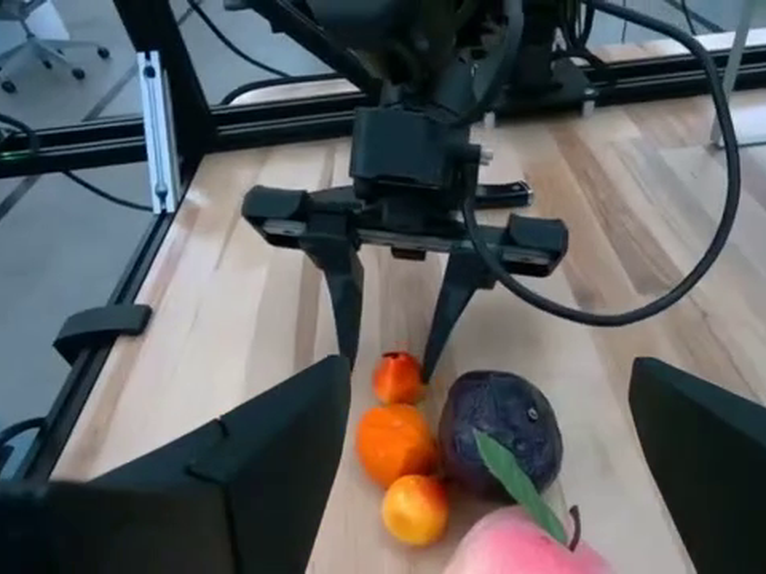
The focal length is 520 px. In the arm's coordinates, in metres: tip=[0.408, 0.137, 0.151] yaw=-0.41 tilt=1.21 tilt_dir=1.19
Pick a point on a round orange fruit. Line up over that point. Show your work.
Round orange fruit: at (398, 383)
Going straight down, the gripper lands at: (504, 557)
Error right in the picture ≈ -0.050 m
Error up in the picture ≈ 0.113 m
Picture right, in the arm's axes = (cos(yaw), sin(yaw)) = (cos(-0.41), sin(-0.41)) = (0.917, -0.399)
Picture up, in the arm's axes = (-sin(yaw), cos(yaw)) = (0.399, 0.917)
Move = error right * picture right + error up * picture up = -0.050 * (0.917, -0.399) + 0.113 * (0.399, 0.917) = (-0.001, 0.124) m
New position = tip + move = (0.408, 0.137) + (-0.001, 0.124) = (0.407, 0.261) m
Length of the move = sqrt((-0.001)^2 + 0.124^2) = 0.124 m
Lined up to begin with (within 0.02 m)? 0.124 >= 0.02, so no
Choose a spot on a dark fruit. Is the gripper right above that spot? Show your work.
Dark fruit: at (497, 405)
Going straight down, the gripper lands at: (504, 557)
Error right in the picture ≈ 0.002 m
Error up in the picture ≈ 0.071 m
Picture right, in the arm's axes = (cos(yaw), sin(yaw)) = (cos(-0.41), sin(-0.41)) = (0.917, -0.399)
Picture up, in the arm's axes = (-sin(yaw), cos(yaw)) = (0.399, 0.917)
Move = error right * picture right + error up * picture up = 0.002 * (0.917, -0.399) + 0.071 * (0.399, 0.917) = (0.030, 0.064) m
New position = tip + move = (0.408, 0.137) + (0.030, 0.064) = (0.438, 0.201) m
Length of the move = sqrt(0.030^2 + 0.064^2) = 0.071 m
Lined up (within 0.02 m)? 0.071 >= 0.02, so no
